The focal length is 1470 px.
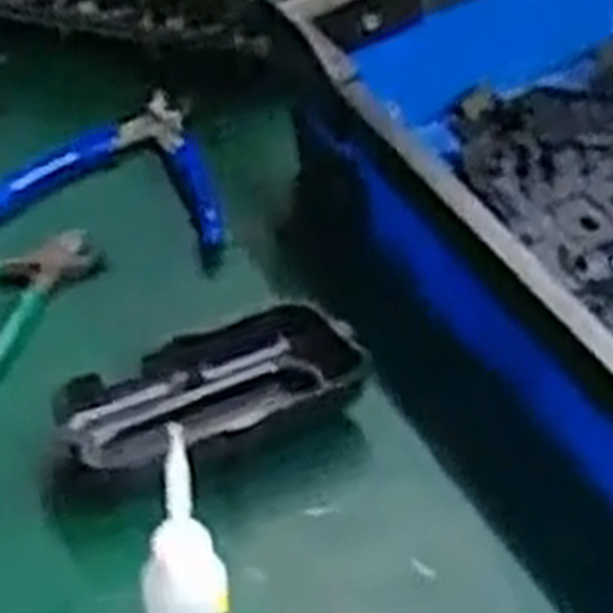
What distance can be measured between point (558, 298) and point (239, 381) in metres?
0.13

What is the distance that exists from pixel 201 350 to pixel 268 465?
0.167 feet

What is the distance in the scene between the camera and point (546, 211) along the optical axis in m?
0.61

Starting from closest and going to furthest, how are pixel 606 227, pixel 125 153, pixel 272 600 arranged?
pixel 272 600 < pixel 606 227 < pixel 125 153

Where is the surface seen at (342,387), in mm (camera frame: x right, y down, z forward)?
(13, 29, 528)

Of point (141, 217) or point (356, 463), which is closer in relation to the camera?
point (356, 463)

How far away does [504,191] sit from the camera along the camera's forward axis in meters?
0.62

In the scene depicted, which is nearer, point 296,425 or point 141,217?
point 296,425

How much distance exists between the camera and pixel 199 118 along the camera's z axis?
715 millimetres

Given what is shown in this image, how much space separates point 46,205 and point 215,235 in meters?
0.08

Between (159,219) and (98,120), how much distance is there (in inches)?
3.22

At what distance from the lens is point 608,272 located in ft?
1.86

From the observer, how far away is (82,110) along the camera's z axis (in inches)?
27.81

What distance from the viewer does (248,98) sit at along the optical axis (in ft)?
2.29

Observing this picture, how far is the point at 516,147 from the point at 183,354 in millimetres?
181

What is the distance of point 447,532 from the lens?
0.50 m

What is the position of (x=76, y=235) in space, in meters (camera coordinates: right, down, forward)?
(-0.097, -0.030, 0.625)

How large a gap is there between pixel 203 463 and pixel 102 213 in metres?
0.17

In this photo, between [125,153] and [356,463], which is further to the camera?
[125,153]

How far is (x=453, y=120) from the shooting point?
0.67 metres

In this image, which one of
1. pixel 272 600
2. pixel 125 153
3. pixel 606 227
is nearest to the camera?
pixel 272 600

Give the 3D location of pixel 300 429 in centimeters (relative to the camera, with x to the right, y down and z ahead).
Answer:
(-0.2, 4.4, 52.7)

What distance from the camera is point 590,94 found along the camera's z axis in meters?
0.67
